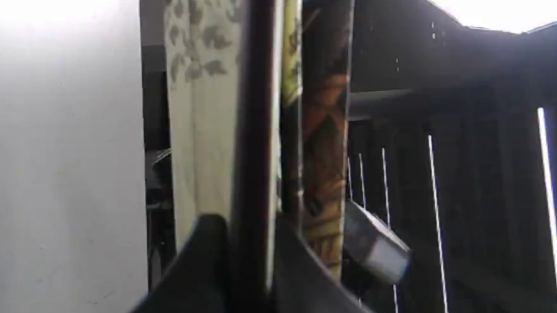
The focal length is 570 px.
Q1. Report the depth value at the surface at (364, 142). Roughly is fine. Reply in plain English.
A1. Roughly 19 ft from the viewpoint.

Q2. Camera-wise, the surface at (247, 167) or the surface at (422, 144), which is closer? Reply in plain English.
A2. The surface at (247, 167) is nearer.

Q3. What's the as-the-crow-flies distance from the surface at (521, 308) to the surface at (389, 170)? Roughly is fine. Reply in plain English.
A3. Close to 6 ft.

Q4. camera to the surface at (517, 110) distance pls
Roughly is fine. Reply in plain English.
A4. I'd say 15 ft.

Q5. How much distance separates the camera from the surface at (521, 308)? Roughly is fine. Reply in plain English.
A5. That's 15 ft.

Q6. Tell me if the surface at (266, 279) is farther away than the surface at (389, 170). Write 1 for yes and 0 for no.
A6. 0

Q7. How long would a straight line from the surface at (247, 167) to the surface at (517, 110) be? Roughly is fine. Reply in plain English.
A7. 16 ft

